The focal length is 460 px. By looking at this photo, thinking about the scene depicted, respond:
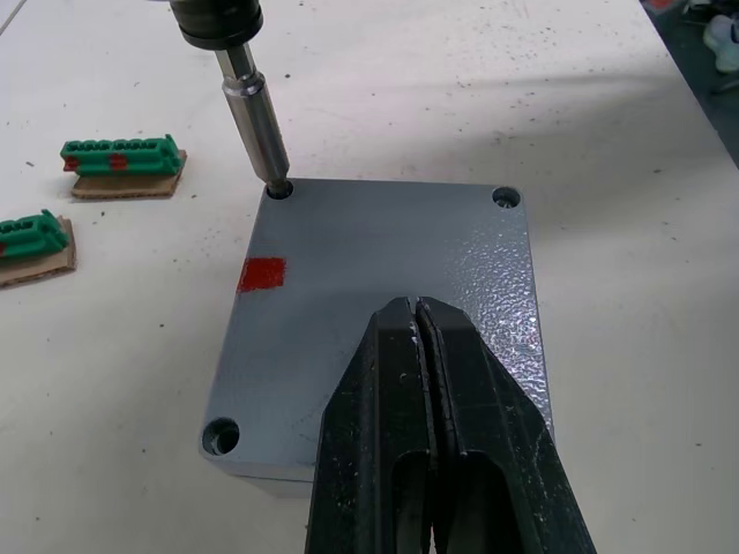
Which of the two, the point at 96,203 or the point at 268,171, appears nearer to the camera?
the point at 268,171

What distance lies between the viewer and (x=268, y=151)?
11.2 cm

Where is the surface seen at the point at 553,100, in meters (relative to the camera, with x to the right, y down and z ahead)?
(0.094, -0.090, 0.231)

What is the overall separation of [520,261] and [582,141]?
5.38 inches

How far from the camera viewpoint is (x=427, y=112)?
0.749 ft

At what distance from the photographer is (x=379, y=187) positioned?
0.403ft

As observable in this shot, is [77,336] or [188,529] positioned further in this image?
[77,336]

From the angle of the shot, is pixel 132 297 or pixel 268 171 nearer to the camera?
pixel 268 171

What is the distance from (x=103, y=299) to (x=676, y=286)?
0.221 m

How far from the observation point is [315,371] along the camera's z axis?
97 mm

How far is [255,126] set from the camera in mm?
105

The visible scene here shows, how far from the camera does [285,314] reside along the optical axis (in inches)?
4.09

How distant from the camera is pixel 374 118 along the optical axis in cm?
22.6

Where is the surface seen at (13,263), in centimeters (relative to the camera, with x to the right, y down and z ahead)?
(-14.2, -0.5, 17.6)

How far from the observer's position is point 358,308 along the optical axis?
10.4 centimetres

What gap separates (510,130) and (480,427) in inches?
7.53

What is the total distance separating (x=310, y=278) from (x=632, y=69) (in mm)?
237
